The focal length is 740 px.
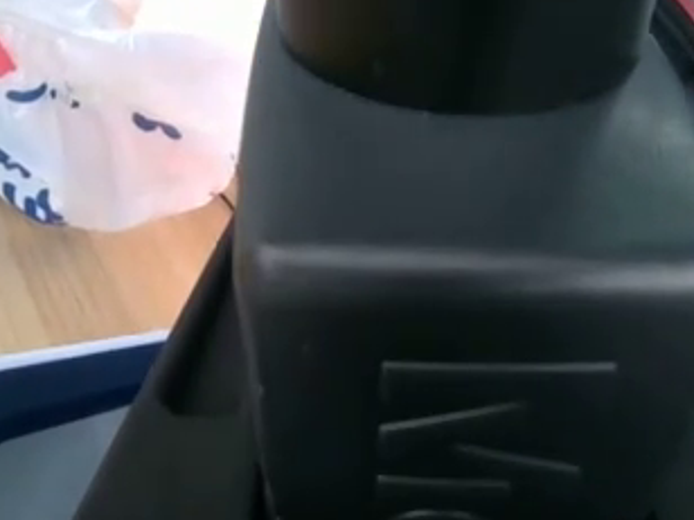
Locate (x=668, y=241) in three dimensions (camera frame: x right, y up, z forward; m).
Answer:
(0.023, 0.001, 0.052)

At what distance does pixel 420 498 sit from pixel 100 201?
0.654 ft

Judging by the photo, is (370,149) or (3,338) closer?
(370,149)

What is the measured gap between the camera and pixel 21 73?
0.189m

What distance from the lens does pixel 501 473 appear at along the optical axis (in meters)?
0.064

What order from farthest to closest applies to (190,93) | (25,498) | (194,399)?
(190,93) → (25,498) → (194,399)

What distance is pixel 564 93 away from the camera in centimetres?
6.0

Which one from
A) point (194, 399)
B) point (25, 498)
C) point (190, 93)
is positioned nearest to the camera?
point (194, 399)

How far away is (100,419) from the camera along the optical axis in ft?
0.403

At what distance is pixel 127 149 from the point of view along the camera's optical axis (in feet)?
0.764

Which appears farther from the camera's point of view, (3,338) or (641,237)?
(3,338)

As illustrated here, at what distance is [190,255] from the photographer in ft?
1.107

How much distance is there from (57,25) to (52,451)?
0.250 feet

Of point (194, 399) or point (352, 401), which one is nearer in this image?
point (352, 401)

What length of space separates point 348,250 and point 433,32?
0.062ft

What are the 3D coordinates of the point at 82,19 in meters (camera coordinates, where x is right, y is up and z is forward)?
(-0.052, 0.047, 0.142)

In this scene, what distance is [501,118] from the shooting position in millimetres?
60

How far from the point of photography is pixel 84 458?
0.119 meters

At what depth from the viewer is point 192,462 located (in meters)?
0.074

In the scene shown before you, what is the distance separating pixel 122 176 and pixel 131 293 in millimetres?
58

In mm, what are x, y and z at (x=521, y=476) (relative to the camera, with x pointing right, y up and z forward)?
(15, -19, 64)

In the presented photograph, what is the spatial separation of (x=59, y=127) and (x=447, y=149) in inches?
6.96

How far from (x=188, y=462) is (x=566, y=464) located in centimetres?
3.6
